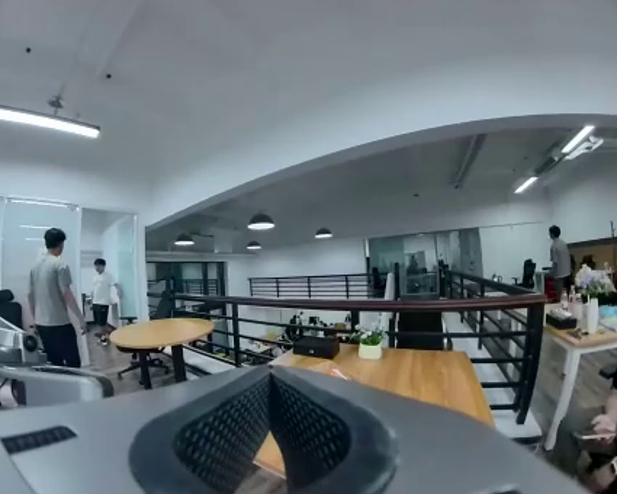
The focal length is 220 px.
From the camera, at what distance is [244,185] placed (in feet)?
7.274

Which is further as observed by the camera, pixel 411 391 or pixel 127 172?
pixel 127 172

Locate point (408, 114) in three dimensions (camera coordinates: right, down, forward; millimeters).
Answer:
(768, -988, 1490)

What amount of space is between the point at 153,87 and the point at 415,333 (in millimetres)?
3966

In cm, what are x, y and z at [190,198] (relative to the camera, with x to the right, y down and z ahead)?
(-153.2, -66.8, 261.8)

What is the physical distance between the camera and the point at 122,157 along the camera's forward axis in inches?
107.98

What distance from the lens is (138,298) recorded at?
9.450 feet

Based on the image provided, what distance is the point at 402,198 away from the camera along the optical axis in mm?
6647

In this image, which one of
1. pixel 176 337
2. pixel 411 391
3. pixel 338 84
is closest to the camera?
pixel 411 391

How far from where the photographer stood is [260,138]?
214.3 cm

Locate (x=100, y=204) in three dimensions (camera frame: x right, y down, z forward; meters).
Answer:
(-3.134, -0.729, 2.465)

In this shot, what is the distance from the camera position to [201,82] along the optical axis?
228.9cm

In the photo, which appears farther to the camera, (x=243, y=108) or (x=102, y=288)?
(x=102, y=288)

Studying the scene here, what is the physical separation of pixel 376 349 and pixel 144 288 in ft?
11.931

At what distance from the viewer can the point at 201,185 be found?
2.531 m

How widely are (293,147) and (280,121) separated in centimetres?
38.8

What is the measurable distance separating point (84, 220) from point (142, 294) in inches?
66.61

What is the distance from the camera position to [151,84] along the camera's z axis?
2080 millimetres

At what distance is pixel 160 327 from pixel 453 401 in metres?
2.287

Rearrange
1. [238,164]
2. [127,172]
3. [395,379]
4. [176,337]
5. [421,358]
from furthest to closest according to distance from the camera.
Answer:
1. [127,172]
2. [238,164]
3. [176,337]
4. [421,358]
5. [395,379]

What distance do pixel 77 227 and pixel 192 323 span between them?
2404 millimetres

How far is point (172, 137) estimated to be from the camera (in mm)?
3081

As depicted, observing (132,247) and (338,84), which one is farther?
(132,247)
